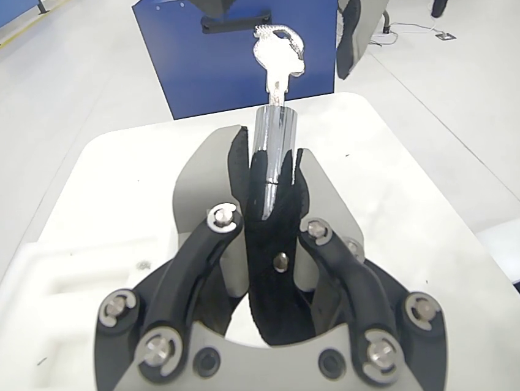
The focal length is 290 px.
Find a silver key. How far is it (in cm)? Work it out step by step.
Position in the image: (279, 55)
Endpoints: (261, 66), (304, 63)
Apparent size = √((304 - 261)² + (66 - 63)²) = 43 px
True size ≈ 2.1 cm
Depth = focal length × true size / apparent size = 290 × 2.1 / 43 = 14.2 cm
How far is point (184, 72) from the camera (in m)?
0.643
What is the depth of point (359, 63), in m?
2.114
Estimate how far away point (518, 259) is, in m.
0.577
